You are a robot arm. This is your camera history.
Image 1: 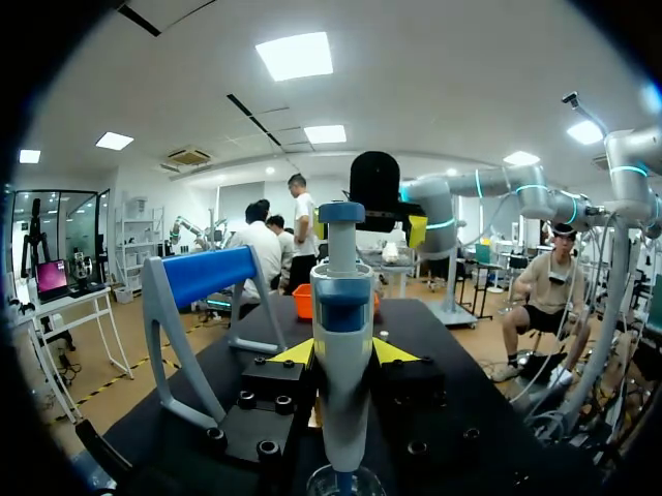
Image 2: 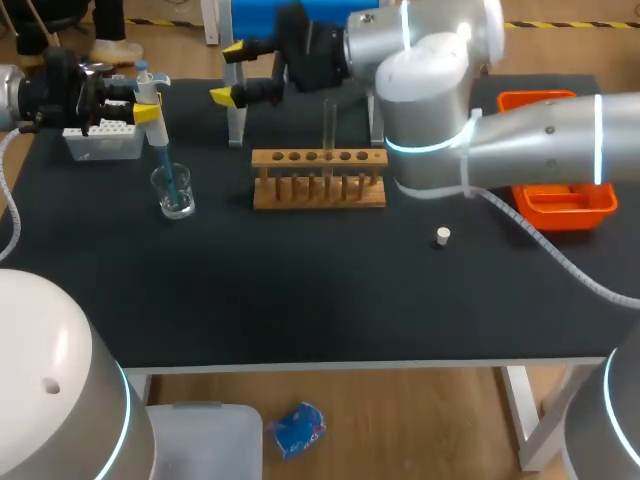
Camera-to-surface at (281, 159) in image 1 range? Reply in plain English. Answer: Looks like 154.4 inches.
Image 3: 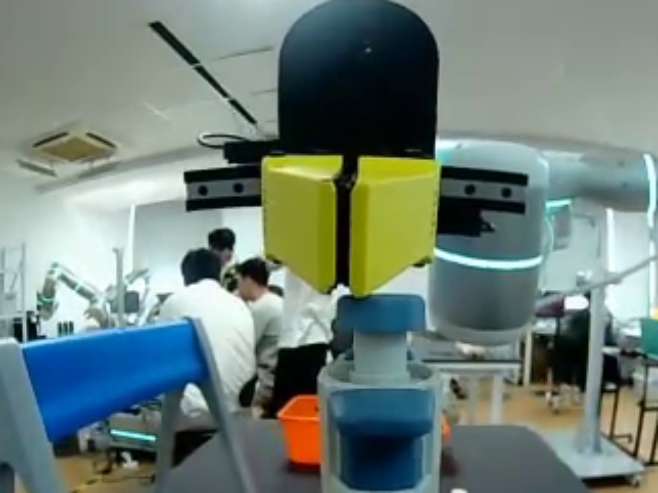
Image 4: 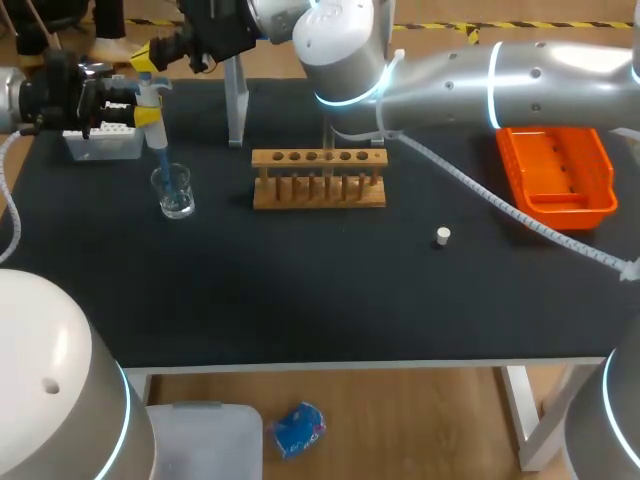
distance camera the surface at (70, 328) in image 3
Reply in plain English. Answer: I'd estimate 129.0 inches.
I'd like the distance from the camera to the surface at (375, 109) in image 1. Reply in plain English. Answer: Looks like 90.1 inches.
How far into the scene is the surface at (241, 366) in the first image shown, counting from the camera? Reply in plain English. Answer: About 16.7 inches.
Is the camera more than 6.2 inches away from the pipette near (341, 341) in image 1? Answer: No.
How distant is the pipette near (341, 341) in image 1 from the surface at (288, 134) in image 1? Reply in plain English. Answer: Somewhere around 143.5 inches.
